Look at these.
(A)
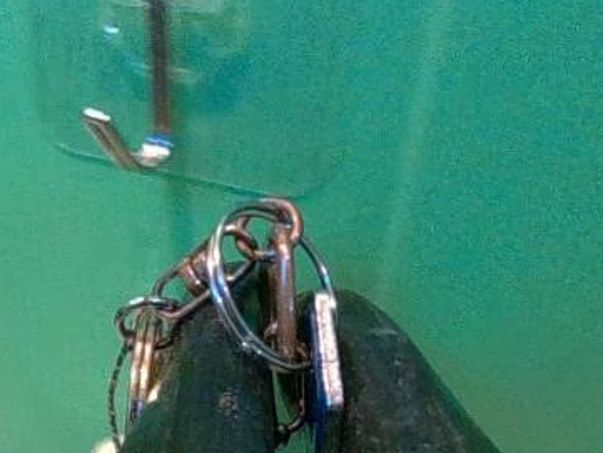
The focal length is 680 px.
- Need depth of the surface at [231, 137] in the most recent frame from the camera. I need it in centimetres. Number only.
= 10.7
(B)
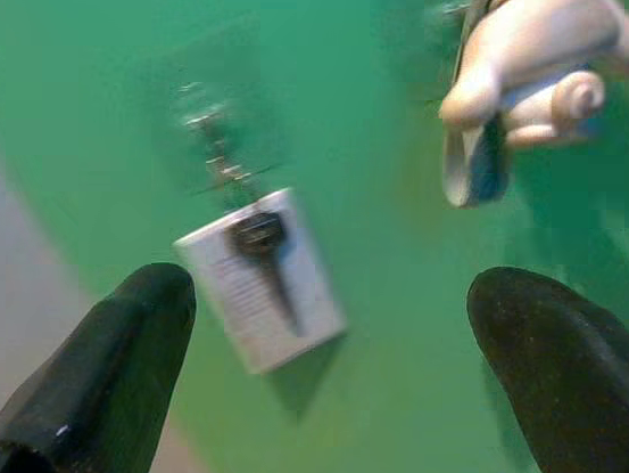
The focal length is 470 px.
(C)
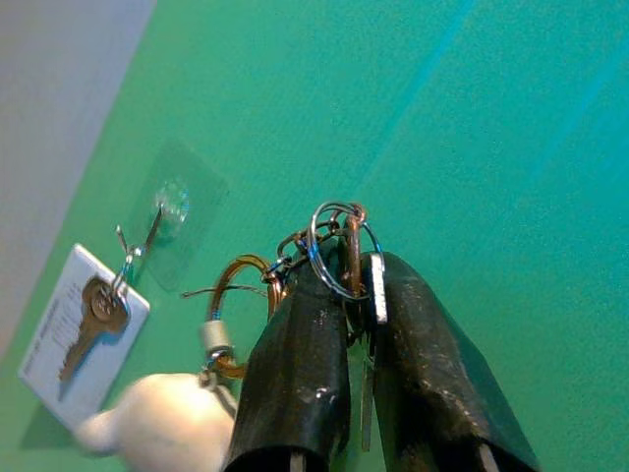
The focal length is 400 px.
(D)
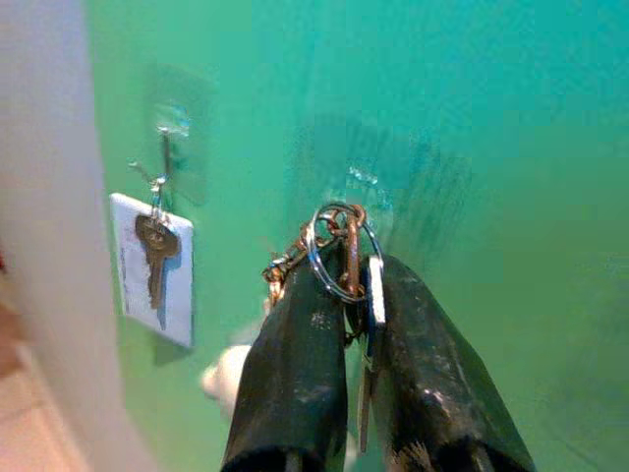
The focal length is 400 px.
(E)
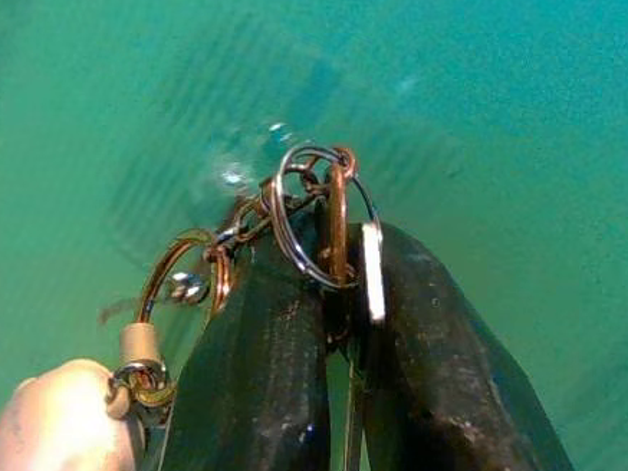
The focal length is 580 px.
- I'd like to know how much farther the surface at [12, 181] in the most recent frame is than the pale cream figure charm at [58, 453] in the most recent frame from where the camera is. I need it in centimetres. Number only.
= 3.6
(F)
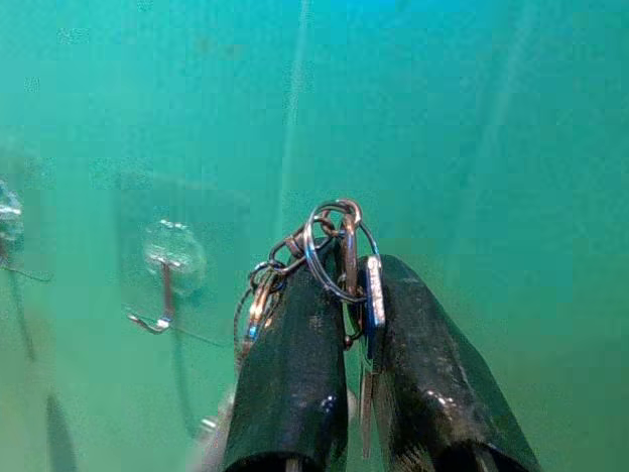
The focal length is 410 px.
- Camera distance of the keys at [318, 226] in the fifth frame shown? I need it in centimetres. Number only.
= 9.9
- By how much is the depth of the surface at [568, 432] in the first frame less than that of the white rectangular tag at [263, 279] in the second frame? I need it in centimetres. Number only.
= 10.5
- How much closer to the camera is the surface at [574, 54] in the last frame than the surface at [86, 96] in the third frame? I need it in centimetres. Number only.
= 15.9
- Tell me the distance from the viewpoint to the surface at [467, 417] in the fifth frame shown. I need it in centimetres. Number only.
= 6.3
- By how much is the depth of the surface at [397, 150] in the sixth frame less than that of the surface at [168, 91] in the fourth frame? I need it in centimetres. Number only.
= 5.1
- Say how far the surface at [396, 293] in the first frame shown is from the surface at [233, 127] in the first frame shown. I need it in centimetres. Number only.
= 3.6
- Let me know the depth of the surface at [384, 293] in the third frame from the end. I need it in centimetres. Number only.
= 8.0
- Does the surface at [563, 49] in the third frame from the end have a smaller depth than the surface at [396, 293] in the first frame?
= yes
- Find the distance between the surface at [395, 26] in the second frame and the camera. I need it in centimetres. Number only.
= 17.7
